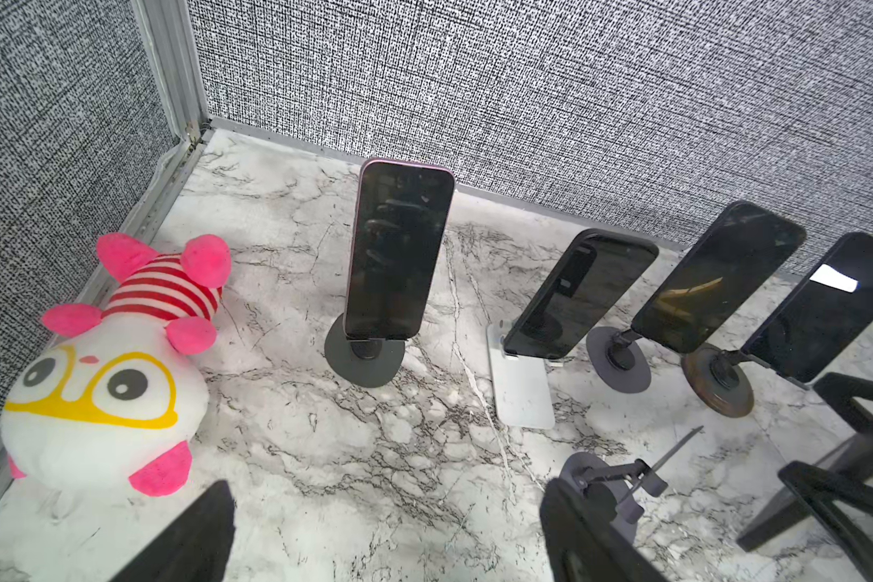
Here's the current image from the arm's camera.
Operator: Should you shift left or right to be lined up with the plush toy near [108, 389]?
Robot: Left.
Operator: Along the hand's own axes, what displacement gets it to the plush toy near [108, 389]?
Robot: 0.181 m to the left; 0.069 m down; 0.125 m forward.
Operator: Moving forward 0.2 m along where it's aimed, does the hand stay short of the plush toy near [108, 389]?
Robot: Nope.
